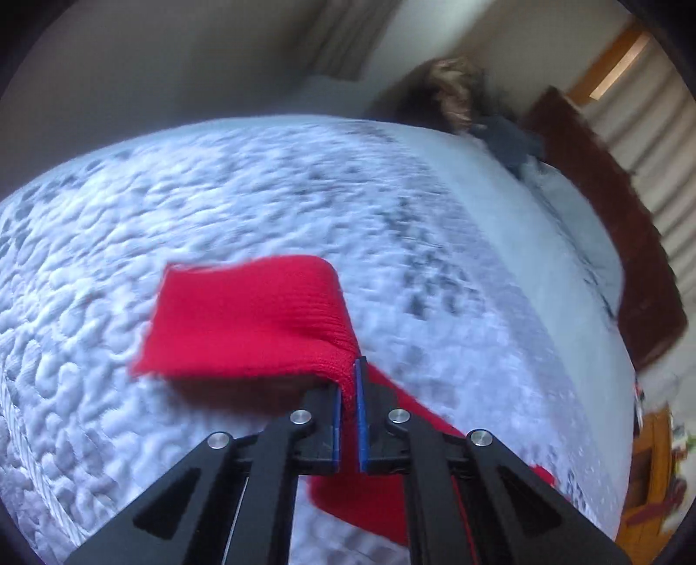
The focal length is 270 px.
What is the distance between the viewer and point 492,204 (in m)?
0.583

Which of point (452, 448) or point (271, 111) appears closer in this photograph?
point (452, 448)

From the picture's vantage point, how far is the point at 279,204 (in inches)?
9.55

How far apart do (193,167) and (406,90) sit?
56.49 inches

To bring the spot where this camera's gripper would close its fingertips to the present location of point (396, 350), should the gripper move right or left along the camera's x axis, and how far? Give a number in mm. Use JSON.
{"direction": "right", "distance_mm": 45}

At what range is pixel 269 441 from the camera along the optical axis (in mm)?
62

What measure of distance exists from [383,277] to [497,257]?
1.021 ft

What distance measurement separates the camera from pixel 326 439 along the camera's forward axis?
6.9 centimetres

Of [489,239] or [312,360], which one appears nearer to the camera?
[312,360]

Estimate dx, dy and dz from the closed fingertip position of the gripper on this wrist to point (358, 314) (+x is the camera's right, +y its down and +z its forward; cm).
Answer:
(1.0, -1.9, 10.0)

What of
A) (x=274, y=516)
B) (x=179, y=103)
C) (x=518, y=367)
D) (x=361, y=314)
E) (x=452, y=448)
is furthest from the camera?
(x=179, y=103)

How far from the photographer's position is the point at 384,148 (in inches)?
16.95

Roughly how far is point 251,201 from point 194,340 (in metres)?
0.153

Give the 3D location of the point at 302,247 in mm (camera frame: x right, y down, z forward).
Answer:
(-40, -43, 233)

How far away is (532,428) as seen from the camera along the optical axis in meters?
0.291

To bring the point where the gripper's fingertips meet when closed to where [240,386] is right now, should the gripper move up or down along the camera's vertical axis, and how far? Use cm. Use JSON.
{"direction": "down", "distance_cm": 2.2}

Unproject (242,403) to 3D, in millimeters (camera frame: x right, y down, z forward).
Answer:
(-65, 67, 148)

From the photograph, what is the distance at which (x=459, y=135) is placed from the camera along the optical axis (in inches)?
38.63

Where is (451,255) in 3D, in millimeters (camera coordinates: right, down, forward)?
(149, -58, 360)

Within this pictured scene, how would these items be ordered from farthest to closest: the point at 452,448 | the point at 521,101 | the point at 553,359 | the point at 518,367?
the point at 521,101 → the point at 553,359 → the point at 518,367 → the point at 452,448

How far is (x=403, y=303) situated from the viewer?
10.50 inches

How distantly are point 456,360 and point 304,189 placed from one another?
0.809ft

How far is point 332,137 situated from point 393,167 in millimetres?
115

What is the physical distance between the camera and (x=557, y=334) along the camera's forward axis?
464 mm

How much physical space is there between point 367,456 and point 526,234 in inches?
30.83

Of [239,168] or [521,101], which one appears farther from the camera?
[521,101]

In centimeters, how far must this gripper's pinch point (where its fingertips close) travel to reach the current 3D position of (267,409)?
6.6
